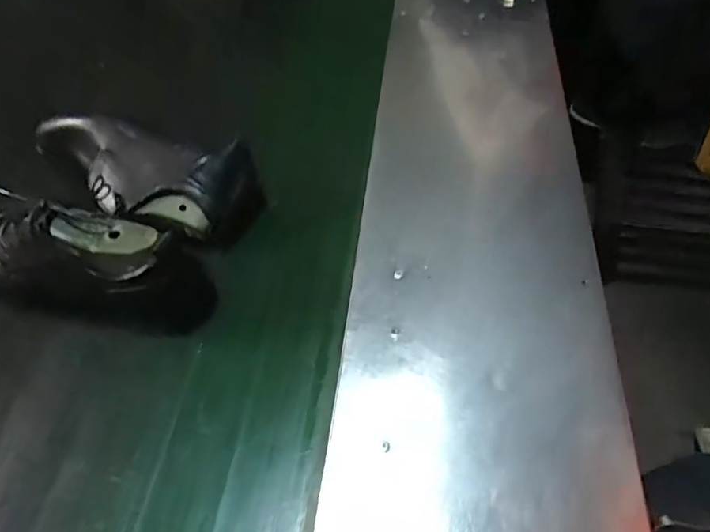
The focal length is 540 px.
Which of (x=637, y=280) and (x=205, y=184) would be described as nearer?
(x=205, y=184)

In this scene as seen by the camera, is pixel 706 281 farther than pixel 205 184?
Yes

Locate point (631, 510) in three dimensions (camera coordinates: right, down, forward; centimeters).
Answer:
(18.6, 16.5, 35.2)

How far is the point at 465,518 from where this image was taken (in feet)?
1.155

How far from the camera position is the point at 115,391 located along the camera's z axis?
0.461 m

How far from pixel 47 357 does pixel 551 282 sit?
0.456 metres

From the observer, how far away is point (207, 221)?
0.536 metres

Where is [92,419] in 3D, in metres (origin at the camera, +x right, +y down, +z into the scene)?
(-0.213, 0.125, 0.449)

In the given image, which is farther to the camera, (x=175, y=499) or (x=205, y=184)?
(x=205, y=184)

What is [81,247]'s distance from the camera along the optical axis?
0.447 meters

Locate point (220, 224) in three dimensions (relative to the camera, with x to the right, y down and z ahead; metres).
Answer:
(-0.133, -0.041, 0.545)

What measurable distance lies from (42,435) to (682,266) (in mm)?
1348

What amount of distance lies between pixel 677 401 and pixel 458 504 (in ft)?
4.021

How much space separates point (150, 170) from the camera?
1.761 ft

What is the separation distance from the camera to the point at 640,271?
1.294 m

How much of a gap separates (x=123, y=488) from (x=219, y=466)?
0.071m

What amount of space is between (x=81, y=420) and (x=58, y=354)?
7.6 centimetres

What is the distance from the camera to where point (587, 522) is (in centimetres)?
34.8

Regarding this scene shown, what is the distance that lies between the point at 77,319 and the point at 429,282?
32.2cm

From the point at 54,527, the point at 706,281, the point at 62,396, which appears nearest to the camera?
the point at 54,527

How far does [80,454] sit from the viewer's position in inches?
17.07

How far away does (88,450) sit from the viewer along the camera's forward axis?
0.435m

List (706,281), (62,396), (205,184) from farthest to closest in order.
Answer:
(706,281)
(205,184)
(62,396)
